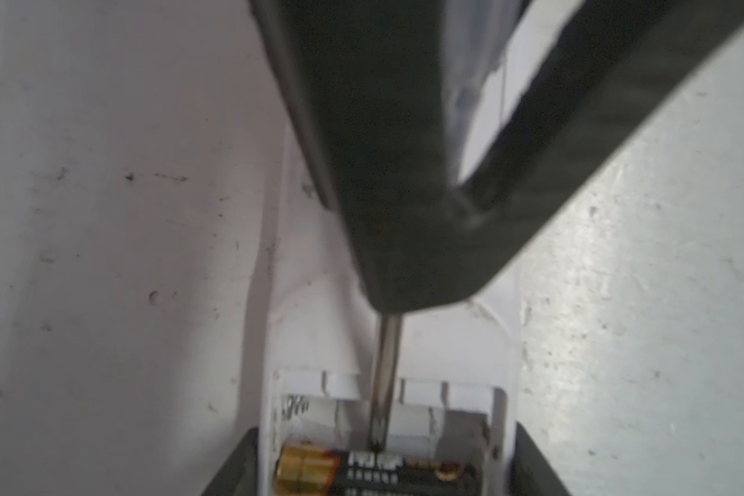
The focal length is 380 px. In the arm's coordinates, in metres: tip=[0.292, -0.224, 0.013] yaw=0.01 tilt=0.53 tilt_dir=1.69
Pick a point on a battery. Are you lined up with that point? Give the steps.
Battery: at (383, 483)
Where the gripper would land: (363, 446)
Gap right in the image ≈ 0.005 m
Gap up in the image ≈ -0.003 m
Image right, in the arm's axes = (cos(yaw), sin(yaw)) = (cos(0.01), sin(0.01)) = (1.000, 0.010)
Image up, in the arm's axes = (-sin(yaw), cos(yaw)) = (-0.010, 1.000)
Move = gap right × image right + gap up × image up = 0.005 × (1.000, 0.010) + (-0.003) × (-0.010, 1.000) = (0.005, -0.003) m
New position = tip + move = (0.292, -0.224) + (0.005, -0.003) = (0.297, -0.227) m
Distance to move = √(0.005² + (-0.003)²) = 0.006 m
Lined up (within 0.02 m)? 0.006 < 0.02, so yes
